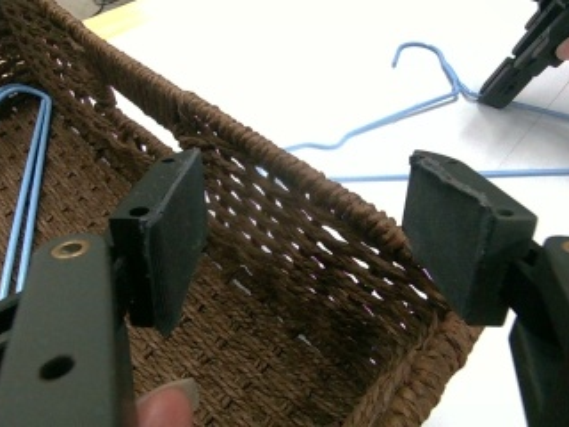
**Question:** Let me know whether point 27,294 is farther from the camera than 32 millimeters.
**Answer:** yes

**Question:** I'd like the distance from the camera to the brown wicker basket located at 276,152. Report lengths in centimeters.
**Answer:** 15.0

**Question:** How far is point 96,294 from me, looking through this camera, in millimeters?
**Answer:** 63

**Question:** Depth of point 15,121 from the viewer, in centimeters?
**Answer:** 31.9

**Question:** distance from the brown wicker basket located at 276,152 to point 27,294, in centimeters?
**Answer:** 10.3

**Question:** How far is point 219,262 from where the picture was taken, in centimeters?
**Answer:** 24.4

